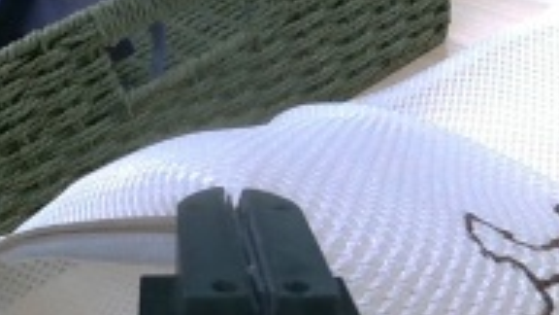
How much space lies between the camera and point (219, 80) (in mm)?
341

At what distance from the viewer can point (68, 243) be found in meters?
0.159

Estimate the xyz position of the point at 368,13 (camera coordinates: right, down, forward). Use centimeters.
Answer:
(5.0, -8.4, 39.0)

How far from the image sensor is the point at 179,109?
0.331 metres

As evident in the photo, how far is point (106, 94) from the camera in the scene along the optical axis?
0.302 meters

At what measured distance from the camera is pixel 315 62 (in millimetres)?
379

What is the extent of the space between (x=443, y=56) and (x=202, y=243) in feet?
1.186

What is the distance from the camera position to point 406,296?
0.546 feet

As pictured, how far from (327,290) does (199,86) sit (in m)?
0.262

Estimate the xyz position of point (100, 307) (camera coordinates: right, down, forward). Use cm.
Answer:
(-4.6, 3.8, 15.5)

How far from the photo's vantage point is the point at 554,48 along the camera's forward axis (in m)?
0.391

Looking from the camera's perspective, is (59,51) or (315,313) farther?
(59,51)

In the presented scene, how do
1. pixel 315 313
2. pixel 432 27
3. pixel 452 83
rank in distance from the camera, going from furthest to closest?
pixel 432 27, pixel 452 83, pixel 315 313

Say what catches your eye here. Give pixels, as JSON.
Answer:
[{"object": "basket", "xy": [216, 45]}]

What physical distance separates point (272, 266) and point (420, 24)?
358 mm

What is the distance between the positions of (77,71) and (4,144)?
4.8 centimetres

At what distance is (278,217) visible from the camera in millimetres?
107

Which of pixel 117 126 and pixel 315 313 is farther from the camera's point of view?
pixel 117 126
